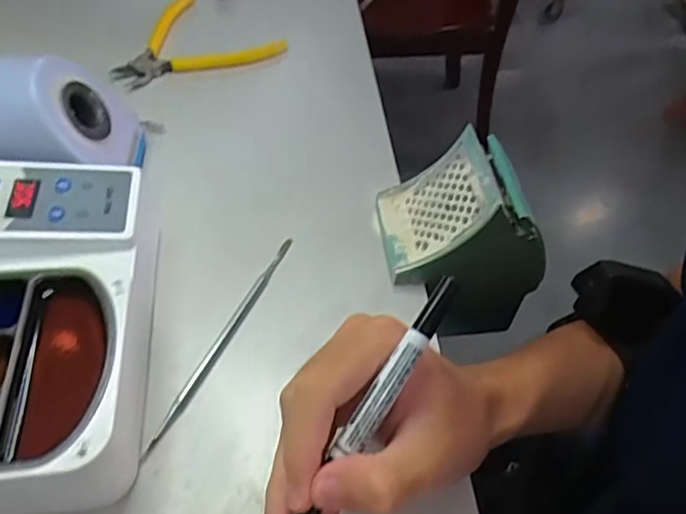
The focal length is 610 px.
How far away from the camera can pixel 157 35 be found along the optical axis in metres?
0.88

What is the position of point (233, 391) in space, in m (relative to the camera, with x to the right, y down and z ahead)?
(-0.063, 0.077, 0.357)

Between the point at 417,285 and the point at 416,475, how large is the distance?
18.3 cm

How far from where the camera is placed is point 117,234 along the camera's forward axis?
1.158 feet

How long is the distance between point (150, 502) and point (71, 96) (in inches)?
10.41

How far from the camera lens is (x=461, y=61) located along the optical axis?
2146mm

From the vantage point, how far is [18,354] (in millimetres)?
314

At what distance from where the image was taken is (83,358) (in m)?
0.33

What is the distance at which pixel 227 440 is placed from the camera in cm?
33.8

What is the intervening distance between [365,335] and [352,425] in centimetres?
3.8

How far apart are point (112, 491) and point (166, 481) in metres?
0.03

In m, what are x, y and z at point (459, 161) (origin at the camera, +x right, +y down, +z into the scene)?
(0.079, -0.064, 0.411)

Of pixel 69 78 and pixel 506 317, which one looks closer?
pixel 69 78

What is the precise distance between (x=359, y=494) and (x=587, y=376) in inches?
7.44

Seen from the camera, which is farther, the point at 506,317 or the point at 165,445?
the point at 506,317

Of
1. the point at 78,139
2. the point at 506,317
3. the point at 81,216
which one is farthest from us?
the point at 506,317

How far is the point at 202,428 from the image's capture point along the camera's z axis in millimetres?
341

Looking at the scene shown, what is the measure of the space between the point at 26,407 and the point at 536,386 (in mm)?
259

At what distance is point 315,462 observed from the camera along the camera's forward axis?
24.4cm

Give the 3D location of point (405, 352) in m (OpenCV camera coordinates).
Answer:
(0.026, 0.040, 0.257)

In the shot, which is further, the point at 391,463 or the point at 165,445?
the point at 165,445

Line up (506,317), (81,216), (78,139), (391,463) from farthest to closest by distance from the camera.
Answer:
(506,317) > (78,139) > (81,216) > (391,463)

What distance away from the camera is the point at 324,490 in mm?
241
